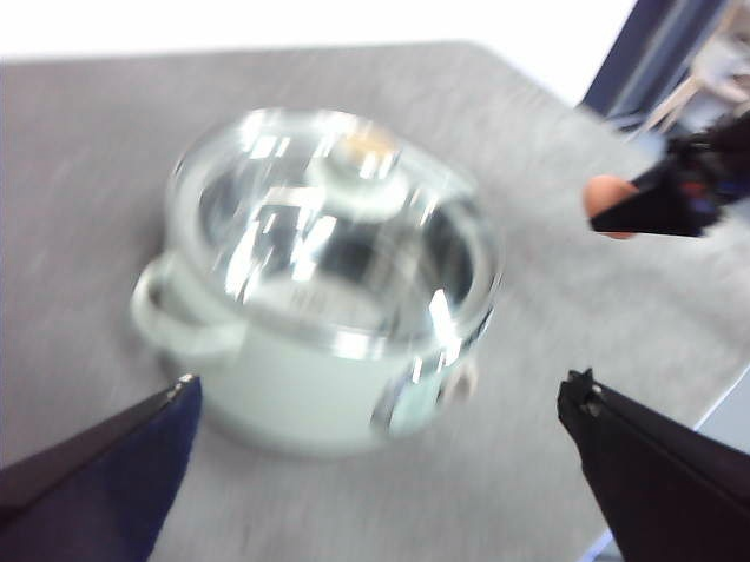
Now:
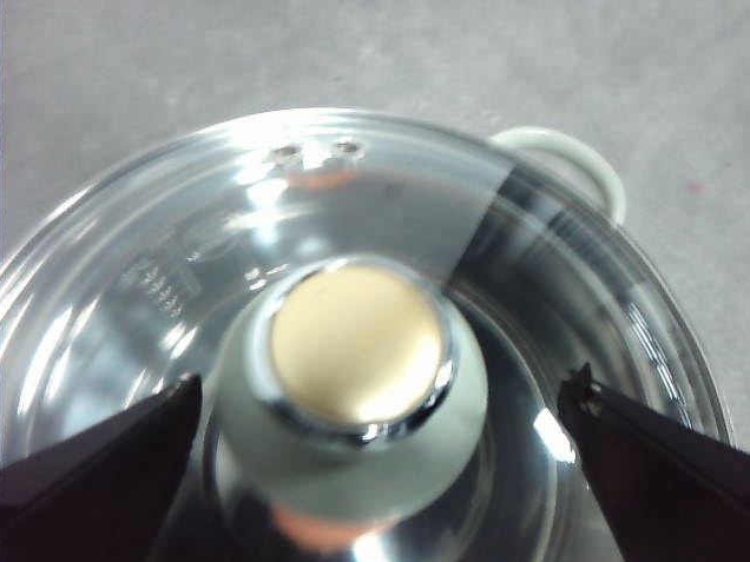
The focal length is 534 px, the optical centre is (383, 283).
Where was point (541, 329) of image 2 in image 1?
[434, 249]
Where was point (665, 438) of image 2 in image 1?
on the gripper
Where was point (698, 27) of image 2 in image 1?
[542, 183]
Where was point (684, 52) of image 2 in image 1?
[532, 192]
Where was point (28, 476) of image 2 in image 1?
on the gripper
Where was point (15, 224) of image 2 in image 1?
[116, 179]
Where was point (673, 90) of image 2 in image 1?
[524, 207]
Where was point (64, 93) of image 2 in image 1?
[155, 125]
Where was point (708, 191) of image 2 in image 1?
[538, 256]
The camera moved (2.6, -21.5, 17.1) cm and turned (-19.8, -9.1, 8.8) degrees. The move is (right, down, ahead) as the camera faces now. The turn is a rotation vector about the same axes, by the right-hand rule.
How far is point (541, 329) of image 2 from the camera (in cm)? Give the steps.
Match in image 1: (434, 249)
Lens distortion: small
Corrected for the turn = (434, 249) rotated by (19.8, 9.1, -8.8) degrees = (509, 32)
Parallax in y = 32 − 329 = -297 px
Pixels from centre = 32 − 283 = -251 px
Depth = (focal length × move down − pixels from centre × move ahead) ÷ parallax = (534 × (-21.5) − (-251) × 17.1) ÷ (-297) = (-11481 − (-4292.1)) ÷ (-297) = -7188.9 ÷ (-297) = 24.2 cm
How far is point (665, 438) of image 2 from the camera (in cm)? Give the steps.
Match in image 1: it moves with the camera, so can't triangulate
Estimated depth ≈ 9.6 cm
